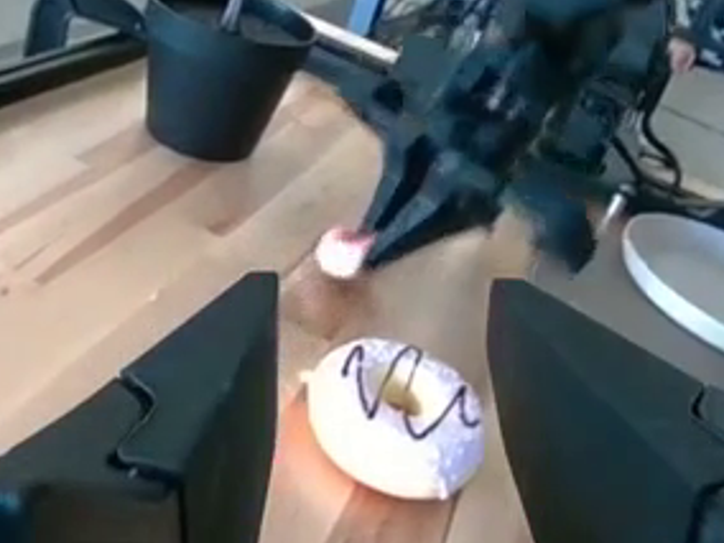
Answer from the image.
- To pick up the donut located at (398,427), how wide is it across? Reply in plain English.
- I'd say 80 millimeters.
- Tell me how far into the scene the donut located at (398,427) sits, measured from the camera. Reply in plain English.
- The donut located at (398,427) sits about 367 millimeters away.
